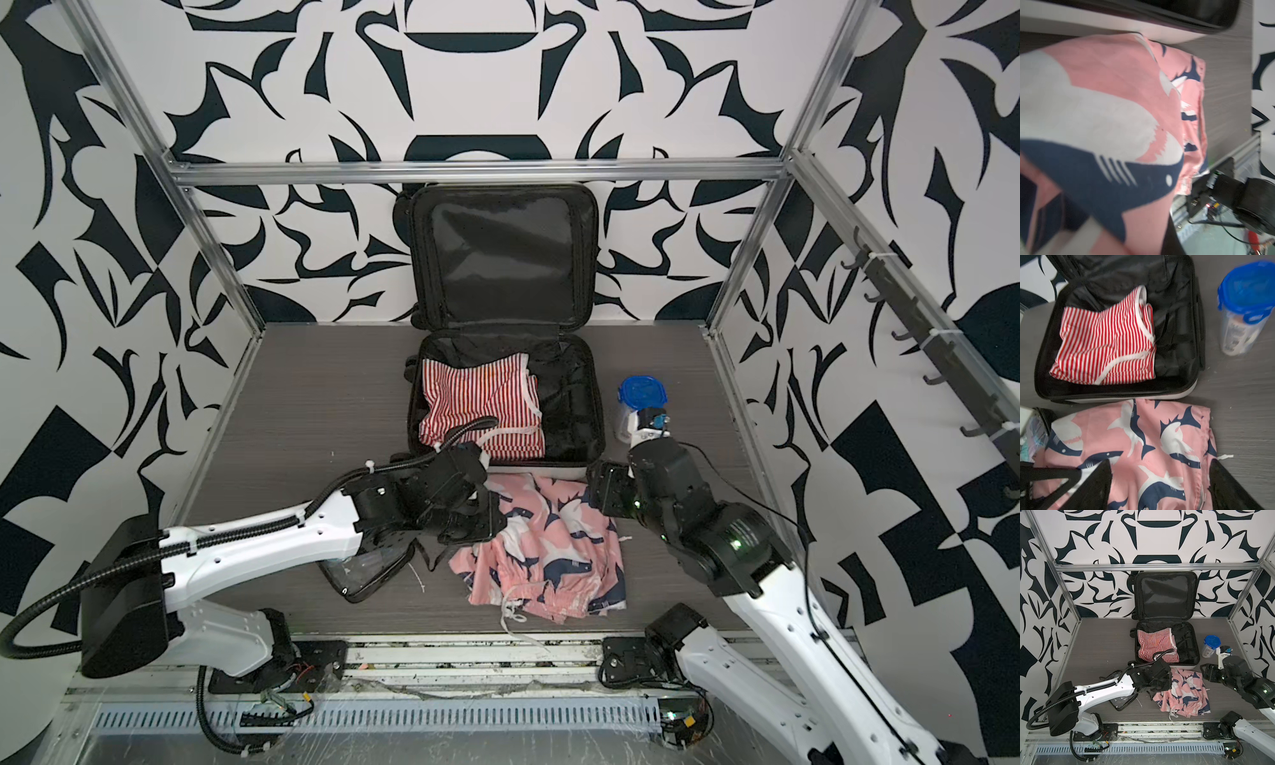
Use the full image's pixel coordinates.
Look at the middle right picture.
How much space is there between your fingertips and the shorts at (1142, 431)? I'd put it at 169 mm.
